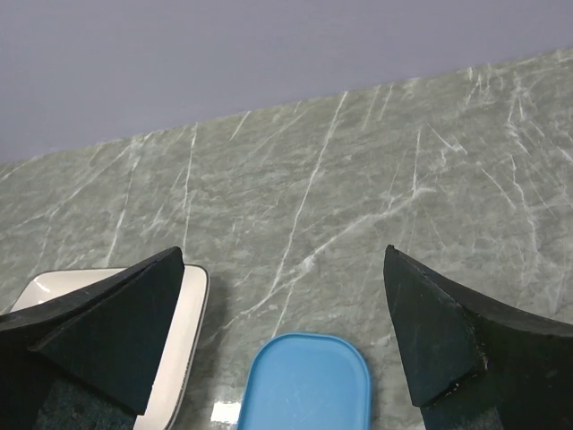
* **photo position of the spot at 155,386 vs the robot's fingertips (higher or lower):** lower
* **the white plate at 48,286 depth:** 0.412 m
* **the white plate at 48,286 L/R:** left
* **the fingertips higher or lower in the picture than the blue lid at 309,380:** higher
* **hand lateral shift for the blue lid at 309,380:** right: 0.018 m
